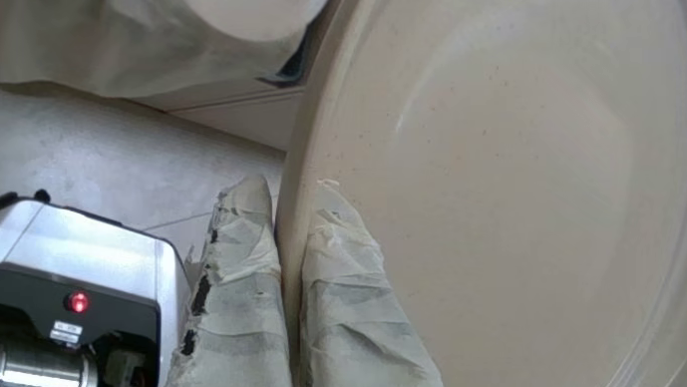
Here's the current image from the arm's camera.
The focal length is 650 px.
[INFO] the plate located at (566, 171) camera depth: 19.5 centimeters.
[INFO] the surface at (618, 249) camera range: 20.8 centimeters.
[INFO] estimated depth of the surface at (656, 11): 19.8 centimeters.
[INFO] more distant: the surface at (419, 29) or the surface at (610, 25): The surface at (610, 25).
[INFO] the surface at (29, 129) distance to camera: 101.4 centimeters.
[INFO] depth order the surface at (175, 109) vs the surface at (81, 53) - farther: The surface at (175, 109).
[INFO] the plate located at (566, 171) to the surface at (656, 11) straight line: 4.9 centimeters.
